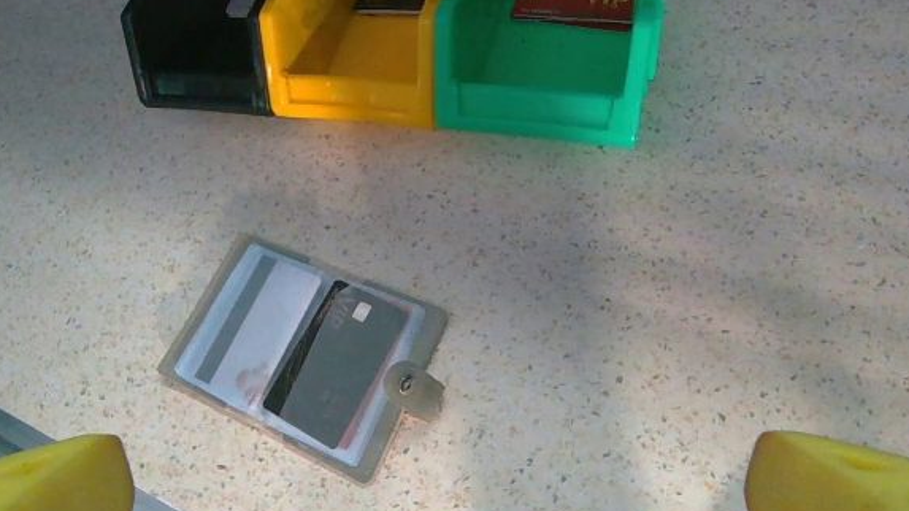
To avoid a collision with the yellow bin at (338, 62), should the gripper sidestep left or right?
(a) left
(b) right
b
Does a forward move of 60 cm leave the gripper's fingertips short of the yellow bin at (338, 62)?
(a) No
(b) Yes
a
